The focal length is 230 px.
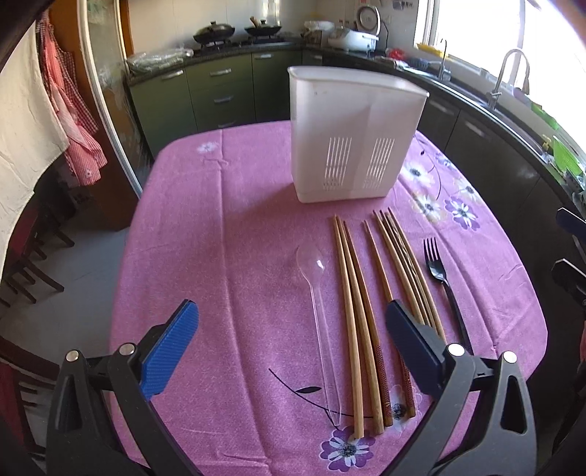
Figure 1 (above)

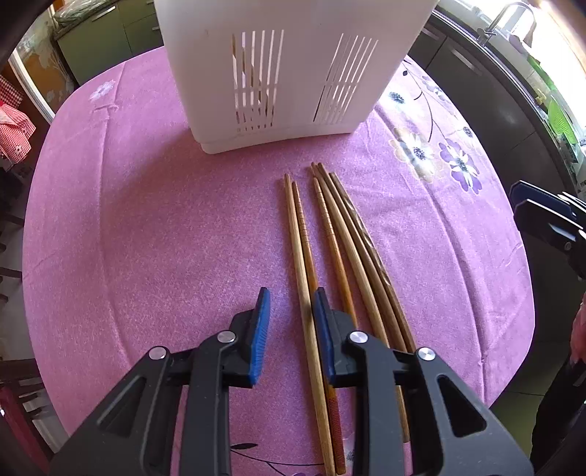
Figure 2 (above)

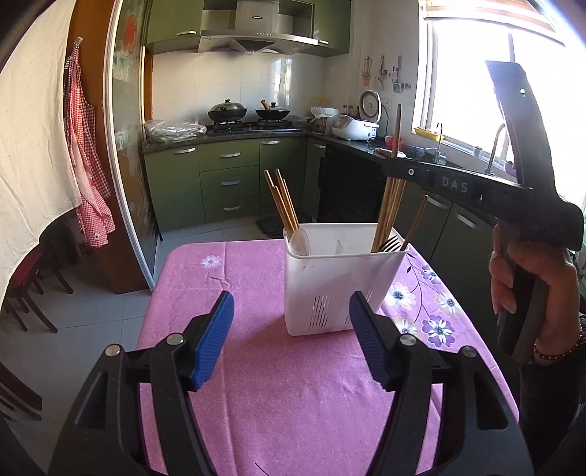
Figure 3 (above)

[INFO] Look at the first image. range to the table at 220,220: 26.7 cm
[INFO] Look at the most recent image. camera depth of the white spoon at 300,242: 25.7 cm
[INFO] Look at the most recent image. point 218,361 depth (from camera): 26.7 cm
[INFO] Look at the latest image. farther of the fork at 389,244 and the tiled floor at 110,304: the tiled floor
